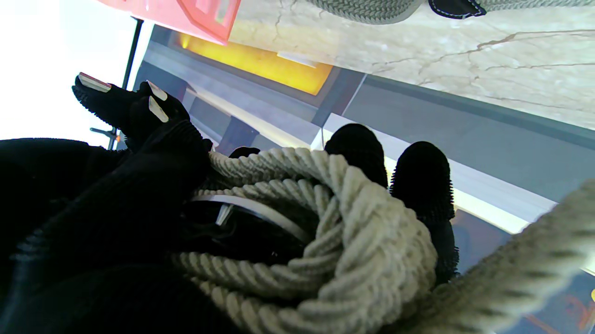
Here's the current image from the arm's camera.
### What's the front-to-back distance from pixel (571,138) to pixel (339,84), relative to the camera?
Around 19.4 centimeters deeper.

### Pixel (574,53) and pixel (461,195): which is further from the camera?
Pixel (461,195) is deeper.

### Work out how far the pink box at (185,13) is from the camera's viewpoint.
Around 21.3 centimeters.

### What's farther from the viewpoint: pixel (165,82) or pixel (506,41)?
Pixel (165,82) is the farther one.

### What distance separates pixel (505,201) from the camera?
Around 29.5 centimeters.

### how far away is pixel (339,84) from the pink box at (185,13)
Somewhere around 31.3 centimeters.

